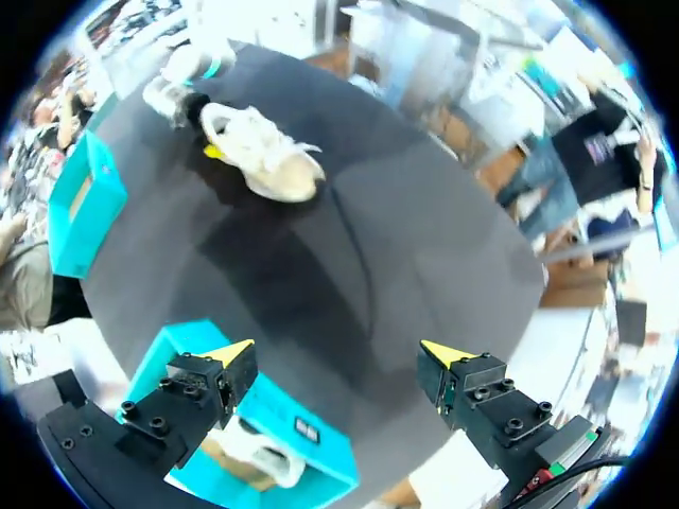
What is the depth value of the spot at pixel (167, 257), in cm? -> 37.3 cm
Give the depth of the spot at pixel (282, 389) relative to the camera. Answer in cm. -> 35.8 cm
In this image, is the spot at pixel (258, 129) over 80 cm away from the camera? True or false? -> false
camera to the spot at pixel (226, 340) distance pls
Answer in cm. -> 35.4 cm
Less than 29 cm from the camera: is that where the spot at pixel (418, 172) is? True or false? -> false
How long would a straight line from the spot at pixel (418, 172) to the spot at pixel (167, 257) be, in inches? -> 22.6 in
